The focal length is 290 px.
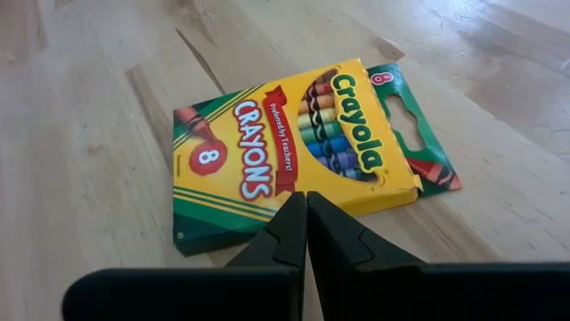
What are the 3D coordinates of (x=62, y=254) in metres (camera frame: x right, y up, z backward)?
(-0.101, -0.044, -0.133)

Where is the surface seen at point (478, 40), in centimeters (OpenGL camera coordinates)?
(9.5, 5.8, -14.0)

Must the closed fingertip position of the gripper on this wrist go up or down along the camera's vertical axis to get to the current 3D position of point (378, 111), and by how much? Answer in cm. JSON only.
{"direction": "up", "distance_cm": 3.8}

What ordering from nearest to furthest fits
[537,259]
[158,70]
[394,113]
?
[537,259] < [394,113] < [158,70]

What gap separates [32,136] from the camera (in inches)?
6.89

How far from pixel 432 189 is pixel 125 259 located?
0.428ft

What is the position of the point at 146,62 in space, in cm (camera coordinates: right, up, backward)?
(-8.7, 6.2, -18.6)

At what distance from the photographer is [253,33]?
0.580 feet

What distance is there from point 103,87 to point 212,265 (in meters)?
0.139

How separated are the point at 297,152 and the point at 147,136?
0.285 ft

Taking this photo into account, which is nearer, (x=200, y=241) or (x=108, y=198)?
(x=200, y=241)

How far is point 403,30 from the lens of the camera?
0.502 ft

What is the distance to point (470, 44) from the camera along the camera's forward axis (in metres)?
0.140

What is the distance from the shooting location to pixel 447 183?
0.365 ft

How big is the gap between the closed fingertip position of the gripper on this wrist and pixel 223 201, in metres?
0.035

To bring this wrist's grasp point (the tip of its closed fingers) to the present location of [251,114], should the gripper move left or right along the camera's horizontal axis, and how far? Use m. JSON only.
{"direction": "left", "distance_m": 0.025}

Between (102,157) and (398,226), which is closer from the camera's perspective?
(398,226)

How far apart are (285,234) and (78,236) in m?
0.116

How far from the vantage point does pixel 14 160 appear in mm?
169

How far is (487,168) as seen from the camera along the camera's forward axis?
112mm

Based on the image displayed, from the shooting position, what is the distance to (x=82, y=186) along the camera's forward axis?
149 mm

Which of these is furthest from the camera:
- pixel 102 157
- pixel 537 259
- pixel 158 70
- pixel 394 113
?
pixel 158 70

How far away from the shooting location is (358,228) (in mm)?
77

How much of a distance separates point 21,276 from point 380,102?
0.182m

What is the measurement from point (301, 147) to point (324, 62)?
0.059 m

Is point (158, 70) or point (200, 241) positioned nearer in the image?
point (200, 241)

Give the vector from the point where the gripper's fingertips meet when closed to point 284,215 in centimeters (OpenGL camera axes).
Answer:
(-1.0, 0.2, 2.3)
